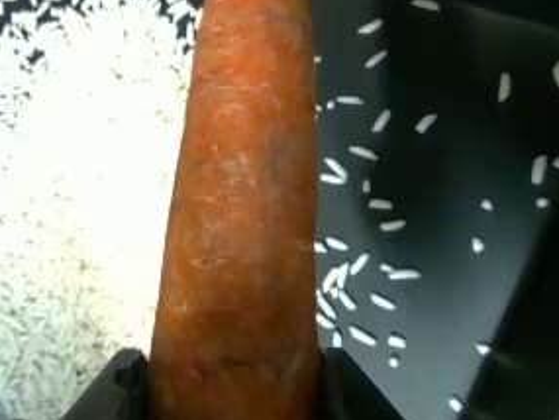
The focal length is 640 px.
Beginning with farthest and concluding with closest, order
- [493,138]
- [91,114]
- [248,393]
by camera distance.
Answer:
[91,114], [493,138], [248,393]

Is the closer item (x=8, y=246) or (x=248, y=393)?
(x=248, y=393)

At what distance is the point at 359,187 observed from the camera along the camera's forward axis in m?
0.162

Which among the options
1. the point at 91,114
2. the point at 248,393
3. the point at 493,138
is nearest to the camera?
the point at 248,393

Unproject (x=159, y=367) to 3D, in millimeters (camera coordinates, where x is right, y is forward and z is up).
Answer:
(-16, 84, -21)

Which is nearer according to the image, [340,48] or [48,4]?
[340,48]

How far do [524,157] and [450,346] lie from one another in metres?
0.048

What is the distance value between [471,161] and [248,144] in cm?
8.1

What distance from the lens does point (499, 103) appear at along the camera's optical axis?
0.151 m

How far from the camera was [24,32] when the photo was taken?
0.185 metres

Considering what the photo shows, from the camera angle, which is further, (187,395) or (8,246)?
(8,246)

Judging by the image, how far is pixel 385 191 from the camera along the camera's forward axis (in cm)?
16.1

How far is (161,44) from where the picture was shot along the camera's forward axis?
172 millimetres

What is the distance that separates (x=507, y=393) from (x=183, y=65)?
115mm

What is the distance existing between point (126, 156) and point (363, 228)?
0.069 m

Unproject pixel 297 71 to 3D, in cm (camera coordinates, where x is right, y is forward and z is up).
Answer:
(0.3, 9.8, 2.1)

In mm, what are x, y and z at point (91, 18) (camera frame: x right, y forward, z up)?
(-55, 178, 56)

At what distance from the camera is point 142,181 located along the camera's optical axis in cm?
17.8

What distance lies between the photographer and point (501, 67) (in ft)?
0.491

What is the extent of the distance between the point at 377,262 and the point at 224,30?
8.4cm

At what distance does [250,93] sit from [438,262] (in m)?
0.083

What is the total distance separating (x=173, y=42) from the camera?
17.1 centimetres

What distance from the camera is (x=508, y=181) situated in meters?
0.152
